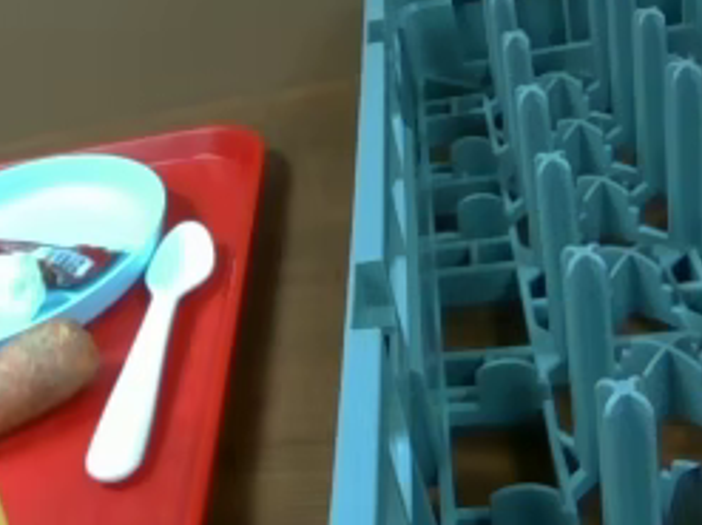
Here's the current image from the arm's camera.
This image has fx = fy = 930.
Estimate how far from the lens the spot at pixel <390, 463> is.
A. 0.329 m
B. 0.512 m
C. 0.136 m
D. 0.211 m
D
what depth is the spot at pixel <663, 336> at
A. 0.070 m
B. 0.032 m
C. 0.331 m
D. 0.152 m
C
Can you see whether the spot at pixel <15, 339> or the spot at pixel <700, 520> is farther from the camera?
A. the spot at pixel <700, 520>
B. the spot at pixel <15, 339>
B
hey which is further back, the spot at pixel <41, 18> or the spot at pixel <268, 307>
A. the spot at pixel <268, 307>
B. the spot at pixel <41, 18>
B
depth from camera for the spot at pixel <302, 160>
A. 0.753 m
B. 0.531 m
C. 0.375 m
B
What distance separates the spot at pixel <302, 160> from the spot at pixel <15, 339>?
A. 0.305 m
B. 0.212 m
B
